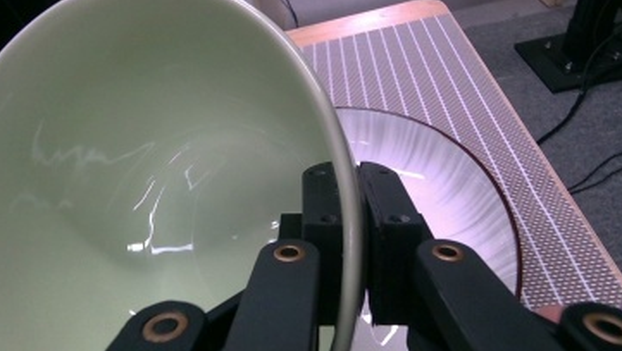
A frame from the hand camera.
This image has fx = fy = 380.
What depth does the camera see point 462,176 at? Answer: ~18.3 cm
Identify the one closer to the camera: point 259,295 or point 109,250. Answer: point 259,295
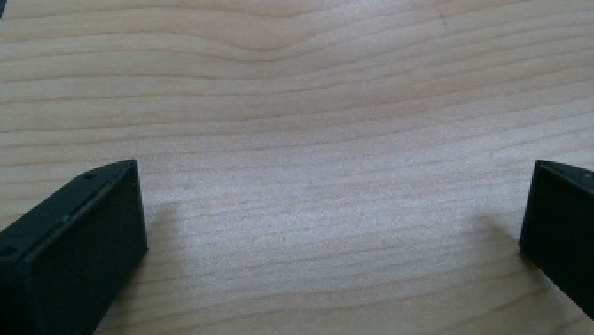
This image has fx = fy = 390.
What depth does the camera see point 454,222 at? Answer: ~9.8 cm
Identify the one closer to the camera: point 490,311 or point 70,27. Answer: point 490,311
